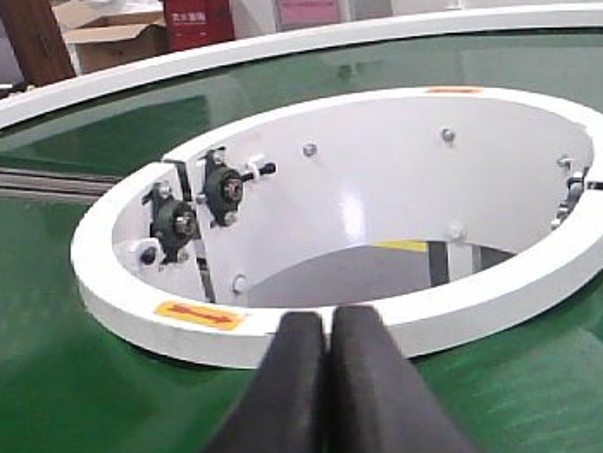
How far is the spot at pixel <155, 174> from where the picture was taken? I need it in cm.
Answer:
102
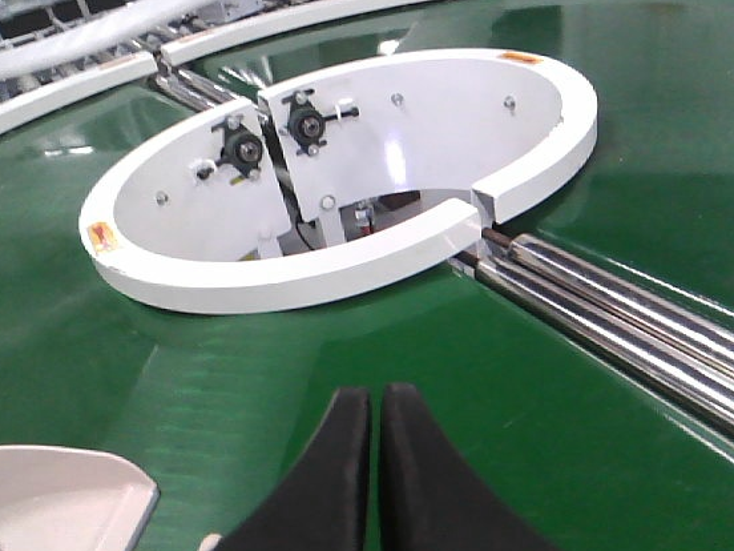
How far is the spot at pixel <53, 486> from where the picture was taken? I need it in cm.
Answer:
47
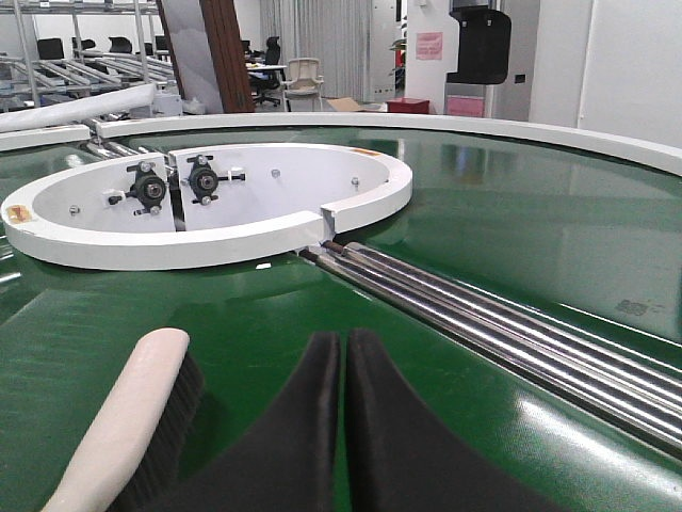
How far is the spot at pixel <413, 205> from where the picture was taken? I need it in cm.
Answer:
85
